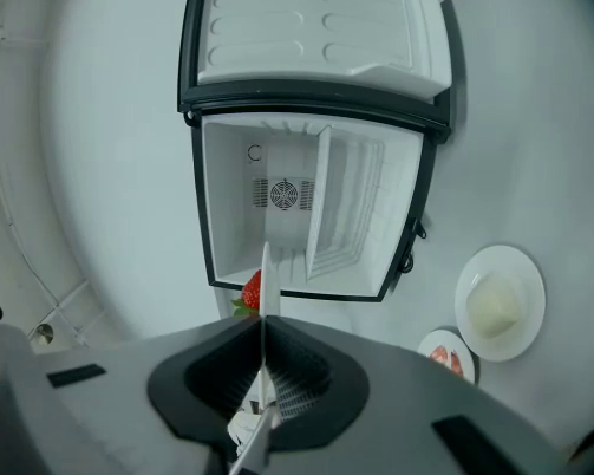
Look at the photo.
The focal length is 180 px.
- Distance from camera to the spot at pixel 258,234 minus distance to the spot at pixel 194,88: what is it?
(A) 155 cm
(B) 79 cm
(C) 40 cm
- (C) 40 cm
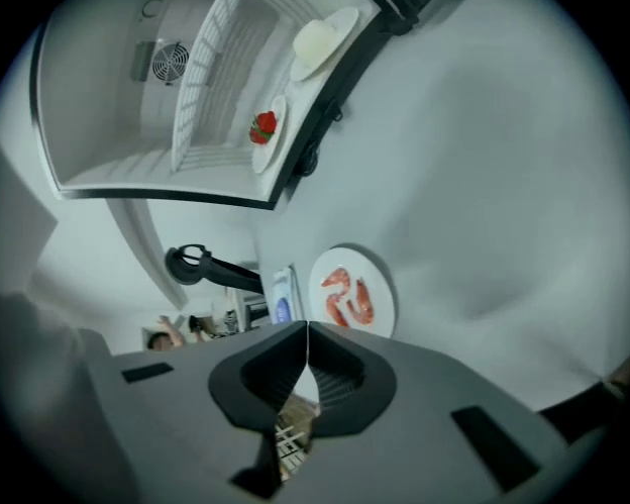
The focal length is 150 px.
- Distance from camera to the shrimp plate @ 351,293 minus distance to the spot at pixel 406,127: what is it?
(A) 7 cm
(B) 5 cm
- (A) 7 cm
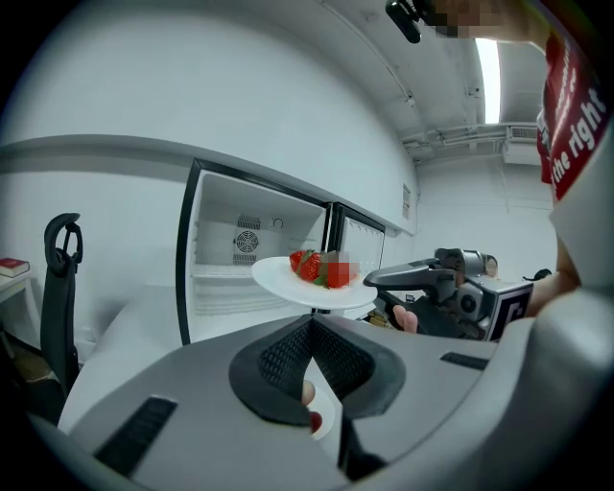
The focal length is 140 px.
- Distance from camera to the spot at pixel 382,136 minus distance to the spot at pixel 224,262: what is it?
(A) 59 cm
(B) 105 cm
(C) 187 cm
(D) 331 cm
- (B) 105 cm
